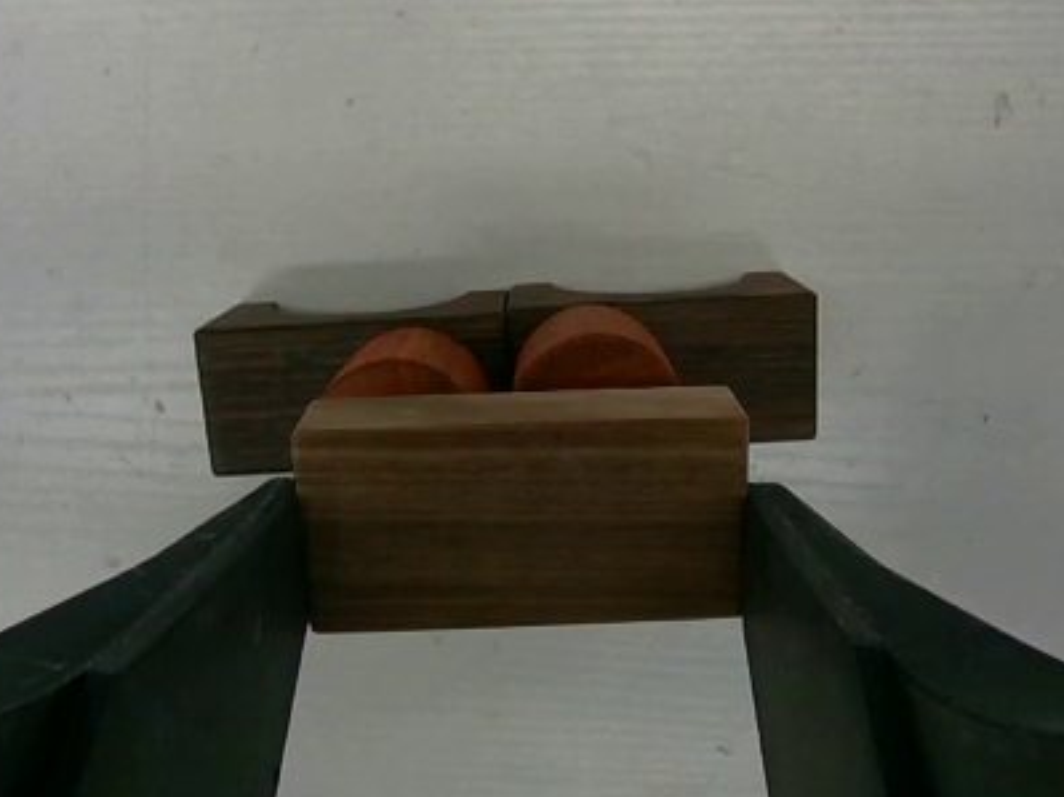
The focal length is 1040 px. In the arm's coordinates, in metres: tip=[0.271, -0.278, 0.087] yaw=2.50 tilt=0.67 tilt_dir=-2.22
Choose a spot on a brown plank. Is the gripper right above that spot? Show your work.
Brown plank: at (518, 470)
Spot straight below the gripper: (516, 555)
Gap right in the picture: about 0.000 m
Gap up in the picture: about 0.015 m
Picture right, in the arm's axes = (cos(yaw), sin(yaw)) = (cos(2.50), sin(2.50)) = (-0.801, 0.598)
Picture up, in the arm's axes = (-sin(yaw), cos(yaw)) = (-0.598, -0.801)
Move = gap right * picture right + gap up * picture up = 0.000 * (-0.801, 0.598) + 0.015 * (-0.598, -0.801) = (-0.009, -0.012) m
Goal = tip + move = (0.271, -0.278) + (-0.009, -0.012) = (0.262, -0.290) m
Length of the move = sqrt((-0.009)^2 + (-0.012)^2) = 0.015 m
Lined up (within 0.02 m)? 0.015 < 0.02, so yes
